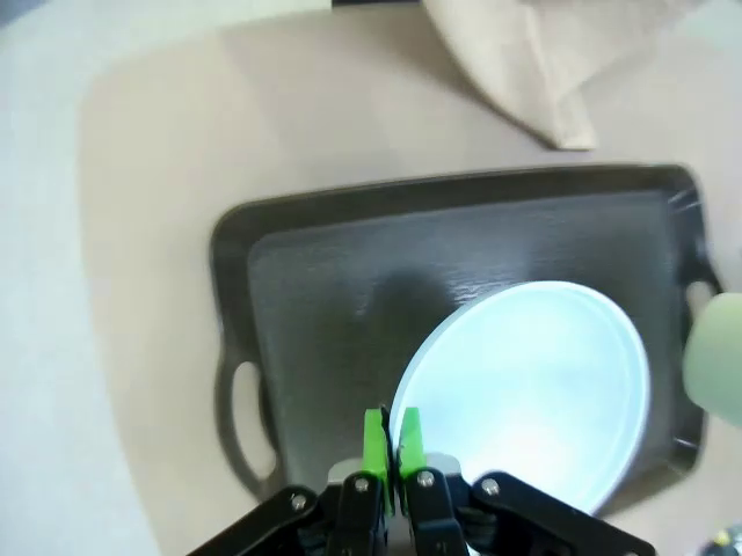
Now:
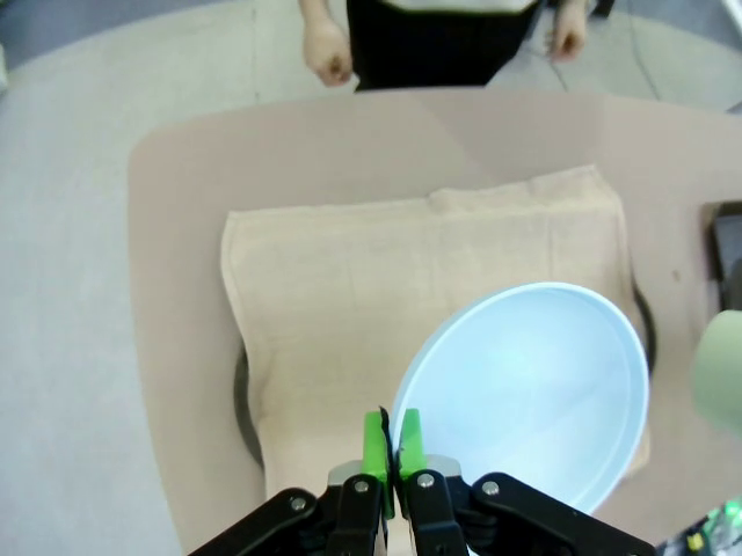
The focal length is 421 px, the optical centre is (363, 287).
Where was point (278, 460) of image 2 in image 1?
hidden
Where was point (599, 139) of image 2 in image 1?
[679, 92]
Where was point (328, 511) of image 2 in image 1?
on the gripper
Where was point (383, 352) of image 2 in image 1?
hidden
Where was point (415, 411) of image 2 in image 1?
on the gripper
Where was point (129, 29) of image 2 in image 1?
out of view
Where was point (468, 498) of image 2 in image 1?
on the gripper
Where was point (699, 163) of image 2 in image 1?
out of view
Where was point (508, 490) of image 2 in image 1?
on the gripper
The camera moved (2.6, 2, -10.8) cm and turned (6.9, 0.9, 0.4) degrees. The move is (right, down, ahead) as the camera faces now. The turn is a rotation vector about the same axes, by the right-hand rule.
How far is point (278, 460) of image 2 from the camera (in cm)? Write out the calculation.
Same point in image 1: hidden, so can't triangulate
Depth: about 35.0 cm
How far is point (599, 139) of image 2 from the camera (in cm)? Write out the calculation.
Same point in image 1: (679, 92)
Lens distortion: too large to triangulate
Depth: about 46.0 cm
